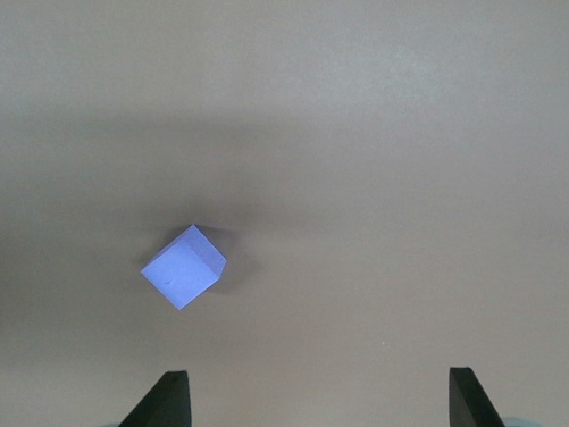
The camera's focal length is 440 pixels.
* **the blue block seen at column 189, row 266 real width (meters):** 0.078
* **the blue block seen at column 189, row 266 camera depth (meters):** 0.477
